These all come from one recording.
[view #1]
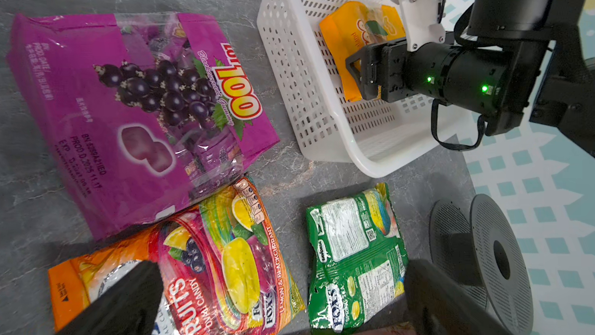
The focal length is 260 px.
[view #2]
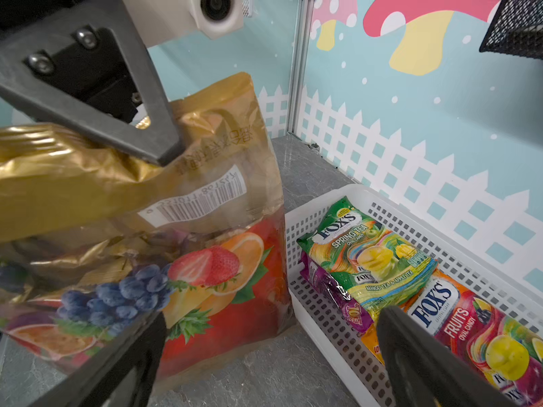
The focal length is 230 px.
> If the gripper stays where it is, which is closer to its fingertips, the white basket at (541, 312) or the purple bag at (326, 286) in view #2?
The purple bag
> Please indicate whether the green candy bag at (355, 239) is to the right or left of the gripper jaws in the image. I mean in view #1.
Right
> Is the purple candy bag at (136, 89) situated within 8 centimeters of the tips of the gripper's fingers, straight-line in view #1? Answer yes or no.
No
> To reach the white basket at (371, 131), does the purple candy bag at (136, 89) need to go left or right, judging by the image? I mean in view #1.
Right
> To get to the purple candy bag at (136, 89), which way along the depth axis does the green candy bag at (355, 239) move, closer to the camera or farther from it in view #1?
Closer
